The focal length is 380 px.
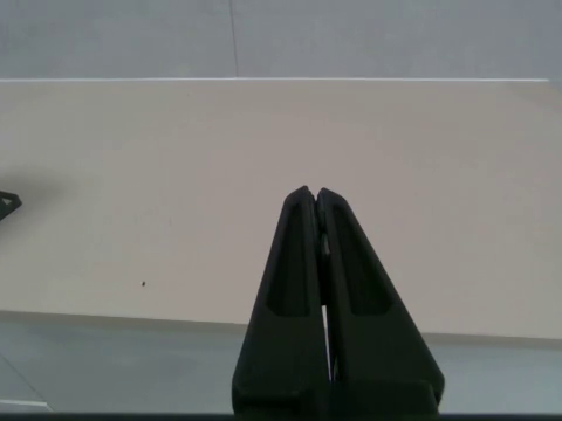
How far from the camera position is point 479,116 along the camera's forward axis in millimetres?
549

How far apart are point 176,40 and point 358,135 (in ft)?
1.49

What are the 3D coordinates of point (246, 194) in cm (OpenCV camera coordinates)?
(-3.9, -1.8, 42.8)

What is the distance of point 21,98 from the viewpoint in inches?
25.23

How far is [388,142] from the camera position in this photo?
50.1cm

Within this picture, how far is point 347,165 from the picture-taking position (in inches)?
18.32

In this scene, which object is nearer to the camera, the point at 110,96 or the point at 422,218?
the point at 422,218

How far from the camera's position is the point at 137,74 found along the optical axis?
804 mm

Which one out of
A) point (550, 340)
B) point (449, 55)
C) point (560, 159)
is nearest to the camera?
point (550, 340)

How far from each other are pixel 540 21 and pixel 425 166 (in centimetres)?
47.0

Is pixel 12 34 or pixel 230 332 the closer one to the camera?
pixel 230 332

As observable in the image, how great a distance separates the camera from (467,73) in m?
0.74

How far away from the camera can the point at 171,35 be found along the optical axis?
0.75 meters

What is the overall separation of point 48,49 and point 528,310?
0.93 metres

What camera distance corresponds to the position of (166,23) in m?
0.73

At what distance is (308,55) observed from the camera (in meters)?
0.75

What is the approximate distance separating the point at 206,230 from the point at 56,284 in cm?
14.4

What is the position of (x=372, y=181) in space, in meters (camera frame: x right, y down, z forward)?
(0.106, -0.033, 0.442)

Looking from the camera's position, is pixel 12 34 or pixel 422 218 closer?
pixel 422 218

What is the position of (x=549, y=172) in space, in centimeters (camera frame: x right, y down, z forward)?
(32.6, -4.6, 45.4)

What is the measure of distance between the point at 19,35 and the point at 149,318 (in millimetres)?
746

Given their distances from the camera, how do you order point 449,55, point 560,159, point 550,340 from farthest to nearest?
1. point 449,55
2. point 560,159
3. point 550,340

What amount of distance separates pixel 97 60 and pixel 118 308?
636 mm
